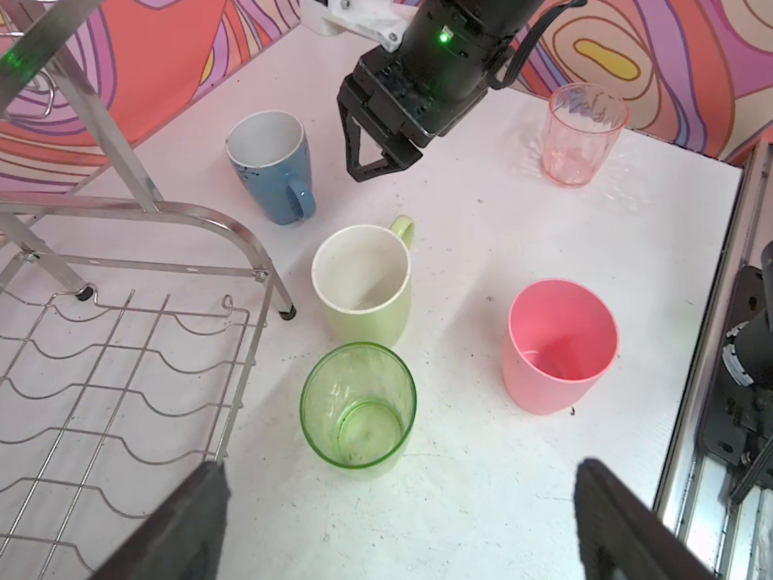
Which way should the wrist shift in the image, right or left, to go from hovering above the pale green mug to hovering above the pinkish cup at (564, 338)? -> right
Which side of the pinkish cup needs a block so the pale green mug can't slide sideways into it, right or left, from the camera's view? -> left
